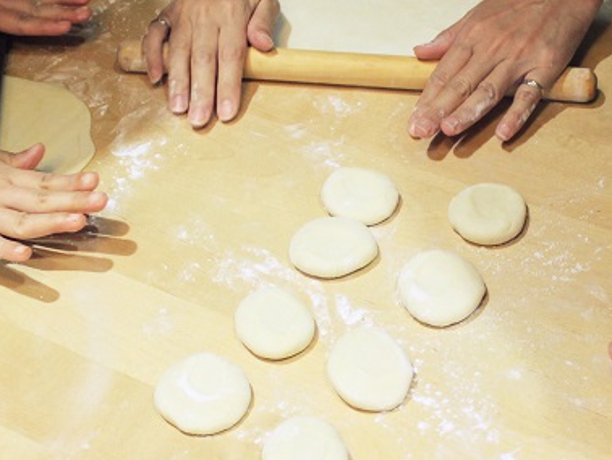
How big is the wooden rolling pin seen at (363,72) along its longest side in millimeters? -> 375 mm.
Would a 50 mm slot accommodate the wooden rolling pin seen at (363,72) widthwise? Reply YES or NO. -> YES.
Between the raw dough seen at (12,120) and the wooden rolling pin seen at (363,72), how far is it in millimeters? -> 281 mm.
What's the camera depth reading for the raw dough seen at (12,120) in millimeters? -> 865 mm.
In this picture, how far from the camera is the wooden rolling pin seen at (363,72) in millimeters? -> 853 mm.
